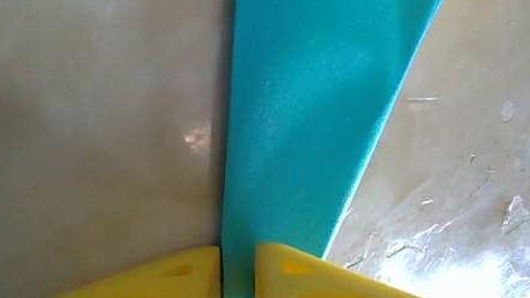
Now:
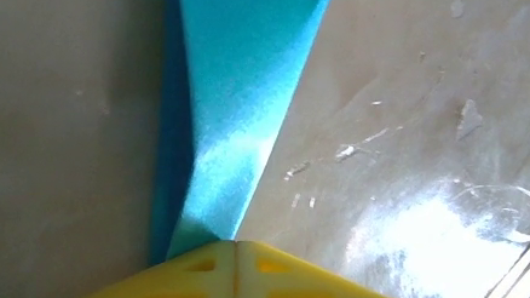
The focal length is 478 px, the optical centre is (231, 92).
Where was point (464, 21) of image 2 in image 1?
[513, 124]
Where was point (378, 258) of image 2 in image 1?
out of view
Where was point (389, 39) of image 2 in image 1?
[442, 144]
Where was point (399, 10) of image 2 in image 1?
[453, 118]
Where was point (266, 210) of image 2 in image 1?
out of view
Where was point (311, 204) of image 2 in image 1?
hidden
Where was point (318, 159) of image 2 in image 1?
[371, 254]
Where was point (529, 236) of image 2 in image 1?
out of view
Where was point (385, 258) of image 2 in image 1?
out of view
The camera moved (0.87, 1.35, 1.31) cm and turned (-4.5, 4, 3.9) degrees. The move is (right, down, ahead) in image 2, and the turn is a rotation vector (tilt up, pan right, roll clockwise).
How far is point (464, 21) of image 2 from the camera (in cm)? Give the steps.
In image 1: (513, 124)
Lens distortion: small
Without the rotation = (513, 124) rotated by (4.5, -4, -3.9) degrees = (470, 69)
Parallax in y = 69 - 21 = 48 px
Pixels from centre = 69 - 92 = -23 px
Depth = (focal length * move down - pixels from centre * move ahead) / parallax = (478 * 1.35 - (-23) * 1.31) / 48 = (645.3 - (-30.13)) / 48 = 675.43 / 48 = 14.1 cm
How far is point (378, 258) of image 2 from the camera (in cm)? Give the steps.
In image 1: out of view, so can't triangulate
Estimated depth ~ 14.4 cm
